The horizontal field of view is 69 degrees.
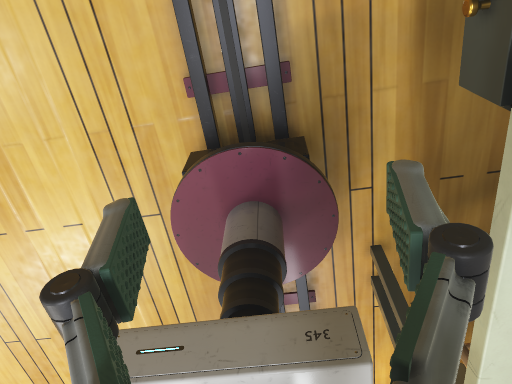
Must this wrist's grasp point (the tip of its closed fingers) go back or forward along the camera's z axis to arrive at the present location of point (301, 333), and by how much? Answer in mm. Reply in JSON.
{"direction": "forward", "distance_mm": 360}

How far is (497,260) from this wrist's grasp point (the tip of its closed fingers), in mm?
417

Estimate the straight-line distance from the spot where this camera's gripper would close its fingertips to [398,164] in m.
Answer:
0.058

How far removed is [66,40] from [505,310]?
119.6 centimetres

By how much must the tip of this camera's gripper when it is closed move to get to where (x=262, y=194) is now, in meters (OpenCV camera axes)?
(0.015, -0.001, 0.840)

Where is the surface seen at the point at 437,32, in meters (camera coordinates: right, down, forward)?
(0.504, -0.443, 1.036)

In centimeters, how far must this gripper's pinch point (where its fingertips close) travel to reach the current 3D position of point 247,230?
73.6

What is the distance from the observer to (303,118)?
116.2cm

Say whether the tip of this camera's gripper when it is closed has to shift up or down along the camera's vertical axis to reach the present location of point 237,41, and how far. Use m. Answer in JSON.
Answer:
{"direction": "up", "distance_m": 0.425}

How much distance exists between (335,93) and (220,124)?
0.365 meters

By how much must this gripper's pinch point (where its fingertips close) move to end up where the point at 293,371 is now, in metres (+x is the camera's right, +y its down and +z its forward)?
(0.046, 0.220, 0.315)

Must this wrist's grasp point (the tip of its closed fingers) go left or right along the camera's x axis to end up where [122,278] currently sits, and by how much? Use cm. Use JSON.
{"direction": "left", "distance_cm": 4.8}

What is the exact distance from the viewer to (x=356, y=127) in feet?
3.848

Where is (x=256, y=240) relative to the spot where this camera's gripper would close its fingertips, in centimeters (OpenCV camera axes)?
(-0.1, 10.3, 69.2)

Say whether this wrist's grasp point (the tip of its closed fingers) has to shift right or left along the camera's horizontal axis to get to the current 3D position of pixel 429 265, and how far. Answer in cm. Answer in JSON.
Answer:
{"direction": "right", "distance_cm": 4.3}

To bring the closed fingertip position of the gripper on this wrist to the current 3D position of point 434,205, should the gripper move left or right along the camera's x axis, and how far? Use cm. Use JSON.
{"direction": "right", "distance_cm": 5.6}

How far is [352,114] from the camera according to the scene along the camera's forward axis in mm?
1153

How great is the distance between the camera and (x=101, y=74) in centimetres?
111.0

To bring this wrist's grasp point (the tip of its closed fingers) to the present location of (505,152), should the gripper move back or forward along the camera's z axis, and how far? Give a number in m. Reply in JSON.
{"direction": "forward", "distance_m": 0.246}

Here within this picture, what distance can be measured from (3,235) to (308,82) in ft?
4.091
